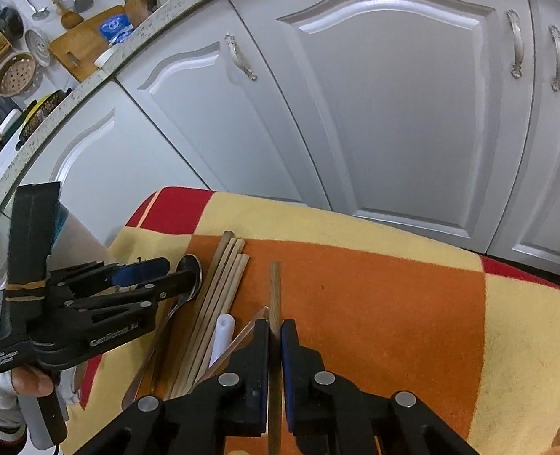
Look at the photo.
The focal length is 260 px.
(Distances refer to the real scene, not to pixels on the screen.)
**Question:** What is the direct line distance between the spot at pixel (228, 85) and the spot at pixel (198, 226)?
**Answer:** Just about 36.4 centimetres.

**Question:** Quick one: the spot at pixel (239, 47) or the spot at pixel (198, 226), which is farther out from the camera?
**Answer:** The spot at pixel (239, 47) is the farther one.

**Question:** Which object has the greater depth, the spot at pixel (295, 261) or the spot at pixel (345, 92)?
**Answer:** The spot at pixel (345, 92) lies farther out.

